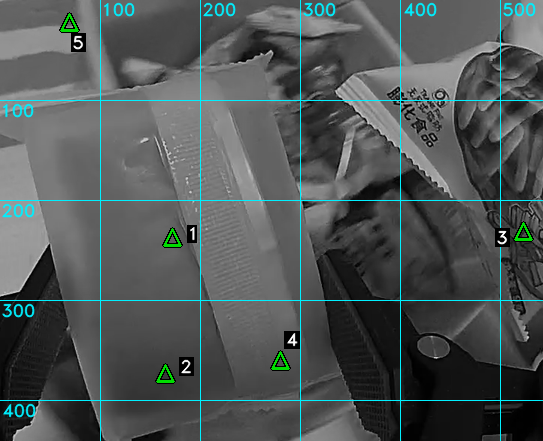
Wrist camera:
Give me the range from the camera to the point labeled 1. Roughly 10.0 cm
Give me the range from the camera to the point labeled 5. Roughly 65.0 cm
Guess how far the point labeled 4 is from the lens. Roughly 10.5 cm
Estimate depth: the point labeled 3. Roughly 14.2 cm
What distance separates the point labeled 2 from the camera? Roughly 10.0 cm
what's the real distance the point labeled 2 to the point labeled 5 Roughly 71.8 cm
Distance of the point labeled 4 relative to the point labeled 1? Roughly 3.8 cm
